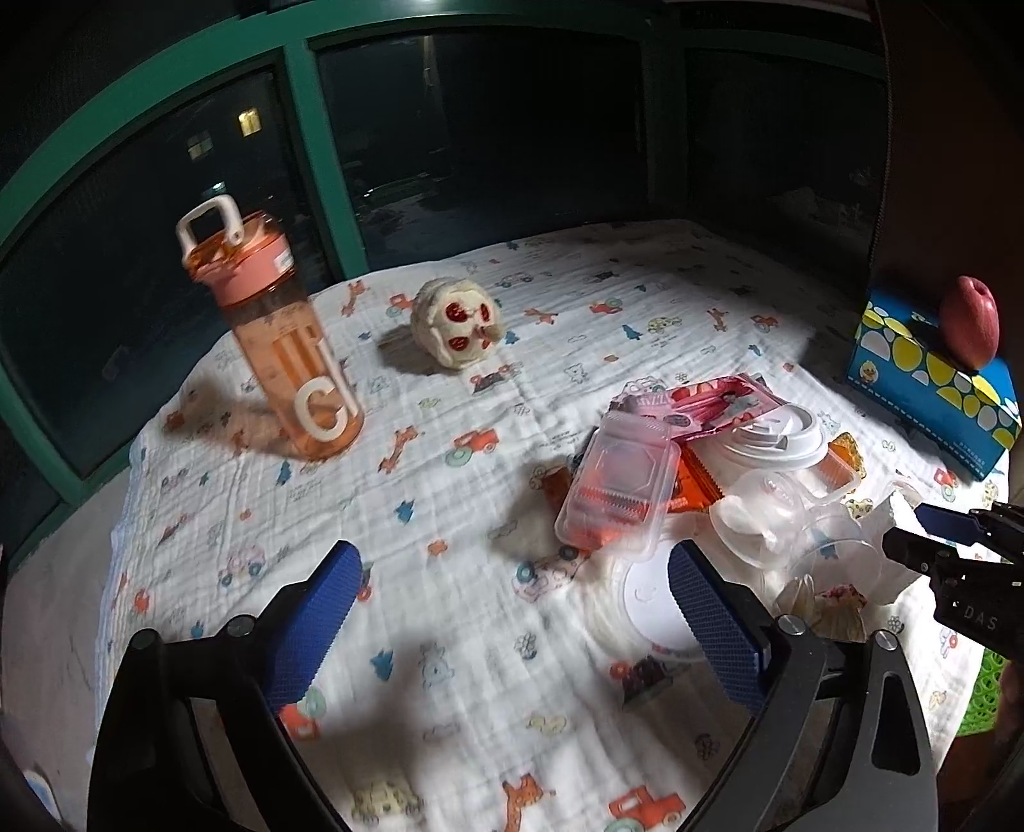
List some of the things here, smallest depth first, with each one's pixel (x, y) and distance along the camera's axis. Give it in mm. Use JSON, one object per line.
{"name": "orange water bottle", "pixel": [248, 266], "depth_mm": 199}
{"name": "clear plastic container", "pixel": [616, 504], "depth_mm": 202}
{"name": "white plastic lid", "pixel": [648, 602], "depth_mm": 205}
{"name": "white plastic lid", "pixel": [788, 436], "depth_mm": 213}
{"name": "clear plastic container", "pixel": [825, 482], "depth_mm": 219}
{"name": "orange snack wrapper", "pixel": [694, 489], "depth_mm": 221}
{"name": "orange snack wrapper", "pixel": [845, 446], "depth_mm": 232}
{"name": "pink snack wrapper", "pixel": [701, 409], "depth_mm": 267}
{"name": "white round plush toy", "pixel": [457, 322], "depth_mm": 342}

